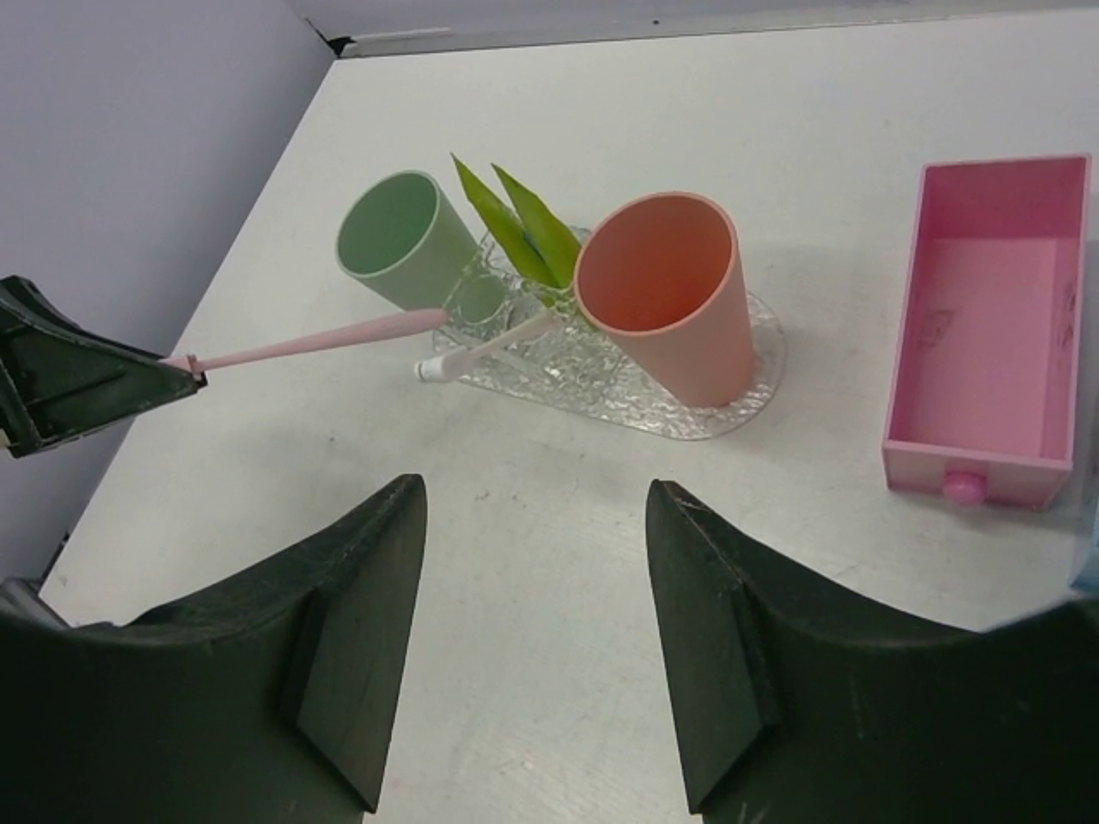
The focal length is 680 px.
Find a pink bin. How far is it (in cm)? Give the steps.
Position in the image: (983, 404)
Endpoints: (974, 504), (995, 162)
Size in pixels = √((995 - 974)² + (504 - 162)²) = 343 px
Real size ≈ 18.0 cm
Depth = focal length × real size / size in pixels = 680 × 18.0 / 343 = 35.7 cm
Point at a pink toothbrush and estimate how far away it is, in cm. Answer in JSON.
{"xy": [418, 321], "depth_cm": 42.5}
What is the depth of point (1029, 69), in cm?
43.5
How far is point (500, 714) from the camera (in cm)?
43.0
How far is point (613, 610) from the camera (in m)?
0.423
